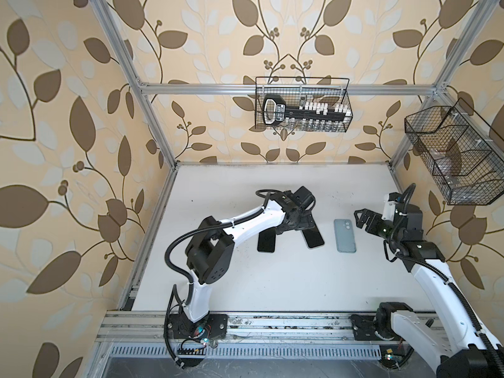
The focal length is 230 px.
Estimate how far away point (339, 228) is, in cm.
98.7
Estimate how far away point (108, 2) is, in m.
0.737
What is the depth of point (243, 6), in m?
0.743
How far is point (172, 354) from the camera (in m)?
0.708
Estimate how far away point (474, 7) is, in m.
0.734
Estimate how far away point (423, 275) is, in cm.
51.4
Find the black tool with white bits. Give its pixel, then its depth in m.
(275, 110), 0.848 m
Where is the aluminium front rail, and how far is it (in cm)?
(122, 337), 74.2 cm
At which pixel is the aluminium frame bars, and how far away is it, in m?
(145, 90), 0.942 m
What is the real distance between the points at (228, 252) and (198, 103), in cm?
74.5
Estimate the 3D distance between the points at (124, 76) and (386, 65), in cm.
99.1
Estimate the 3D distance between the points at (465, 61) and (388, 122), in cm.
32.1
